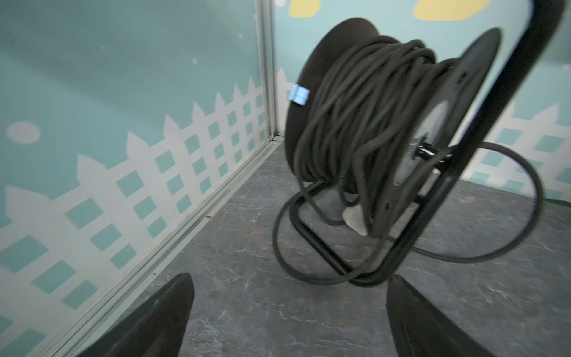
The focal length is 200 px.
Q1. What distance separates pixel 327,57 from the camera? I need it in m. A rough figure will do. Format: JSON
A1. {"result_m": 0.22}

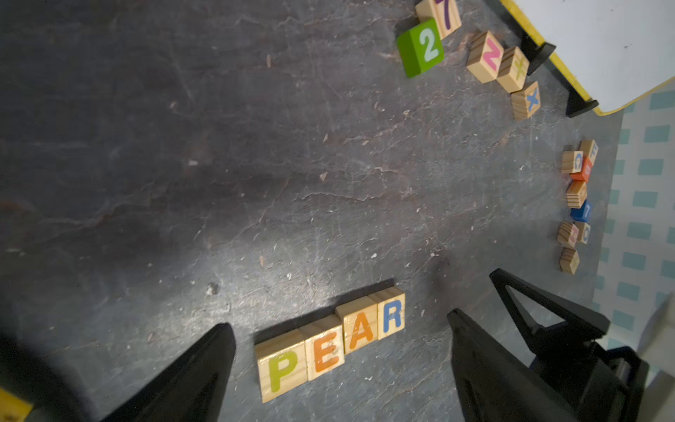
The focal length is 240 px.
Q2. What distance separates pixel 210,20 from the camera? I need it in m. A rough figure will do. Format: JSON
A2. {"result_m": 0.12}

